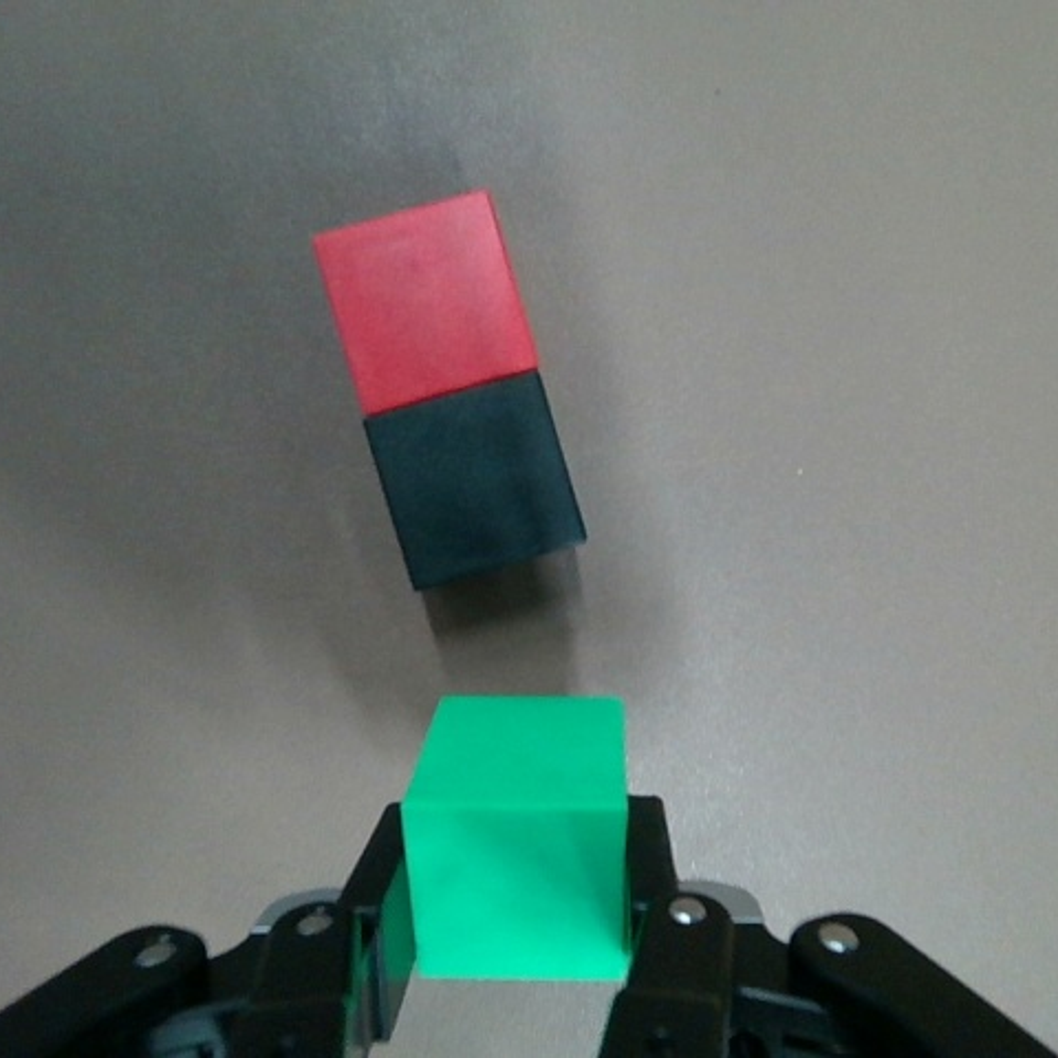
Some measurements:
[INFO] real length of the green cube @ [516, 799] (centimeters): 4.7
[INFO] the green cube @ [516, 799] grip opening (centimeters): 3.4
[INFO] measured depth of the green cube @ [516, 799] (centimeters): 13.0
